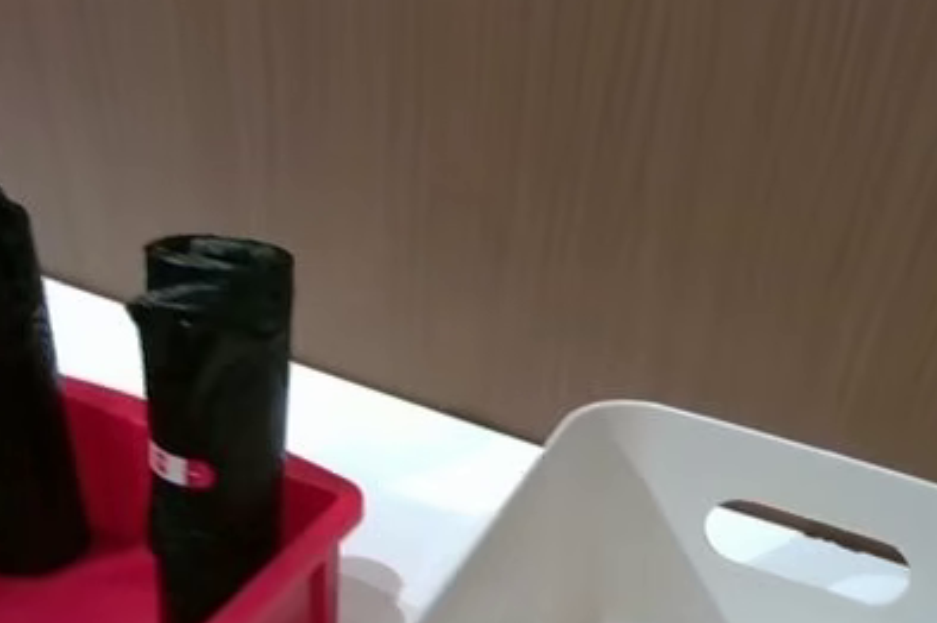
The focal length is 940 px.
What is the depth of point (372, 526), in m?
0.450
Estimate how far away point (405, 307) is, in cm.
51.2
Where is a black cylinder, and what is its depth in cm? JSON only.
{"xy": [215, 307], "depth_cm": 29.2}
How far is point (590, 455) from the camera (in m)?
0.349
